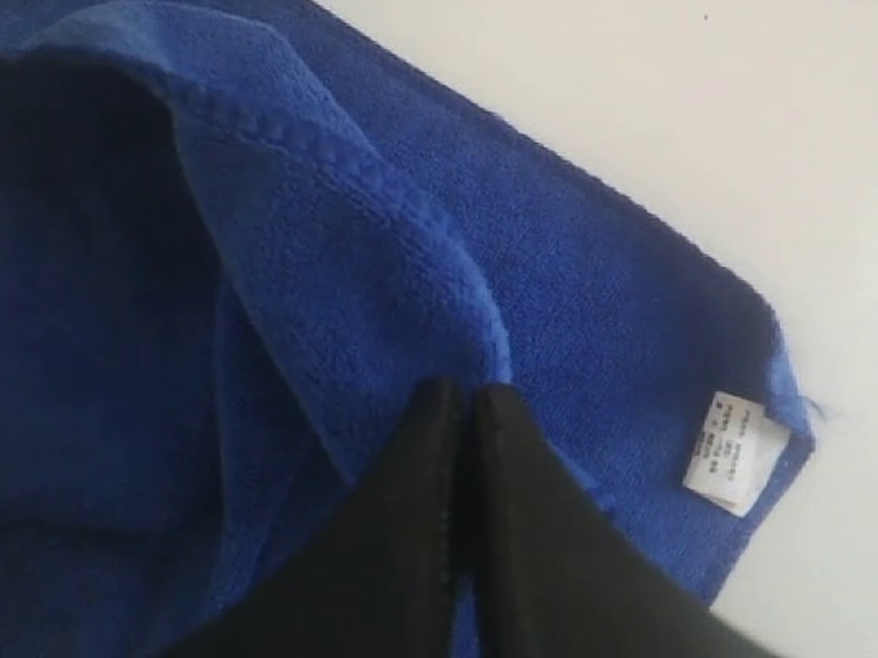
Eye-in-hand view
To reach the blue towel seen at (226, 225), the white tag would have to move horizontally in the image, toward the left.
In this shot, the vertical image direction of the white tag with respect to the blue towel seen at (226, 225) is down.
